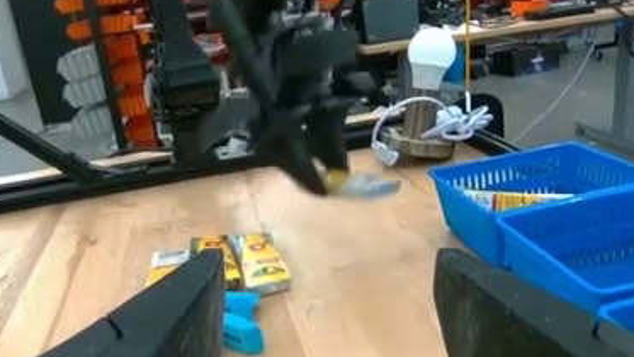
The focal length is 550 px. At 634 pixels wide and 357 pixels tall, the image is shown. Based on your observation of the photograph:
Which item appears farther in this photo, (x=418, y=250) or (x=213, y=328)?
(x=418, y=250)

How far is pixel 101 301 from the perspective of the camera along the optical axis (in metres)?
0.463

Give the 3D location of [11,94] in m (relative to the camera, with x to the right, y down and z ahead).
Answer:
(-2.423, -0.665, 4.164)

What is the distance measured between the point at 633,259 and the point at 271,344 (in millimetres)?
283

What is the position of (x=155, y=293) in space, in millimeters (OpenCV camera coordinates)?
(-24, 17, 81)

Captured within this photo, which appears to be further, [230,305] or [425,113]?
[425,113]

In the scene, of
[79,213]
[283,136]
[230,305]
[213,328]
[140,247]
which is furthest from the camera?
[79,213]

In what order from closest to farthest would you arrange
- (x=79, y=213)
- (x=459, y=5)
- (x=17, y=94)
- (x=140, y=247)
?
(x=140, y=247)
(x=79, y=213)
(x=459, y=5)
(x=17, y=94)

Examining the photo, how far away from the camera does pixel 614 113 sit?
3.079 meters

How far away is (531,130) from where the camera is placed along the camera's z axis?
3.234 metres

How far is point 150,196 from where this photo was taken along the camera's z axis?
0.692m

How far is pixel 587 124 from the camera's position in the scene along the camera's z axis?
317.4 centimetres

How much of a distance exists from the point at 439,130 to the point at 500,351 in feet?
2.009

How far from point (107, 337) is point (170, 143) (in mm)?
705

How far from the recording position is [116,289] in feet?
1.571

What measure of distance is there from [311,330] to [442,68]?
40.1cm

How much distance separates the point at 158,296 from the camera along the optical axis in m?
0.080

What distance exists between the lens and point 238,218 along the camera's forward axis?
0.600m

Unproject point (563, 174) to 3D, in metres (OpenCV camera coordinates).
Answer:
(0.232, -0.004, 0.539)

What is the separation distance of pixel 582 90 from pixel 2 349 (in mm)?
3922

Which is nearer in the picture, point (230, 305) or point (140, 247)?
point (230, 305)

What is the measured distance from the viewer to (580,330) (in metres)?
0.073

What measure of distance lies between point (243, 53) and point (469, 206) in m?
0.228
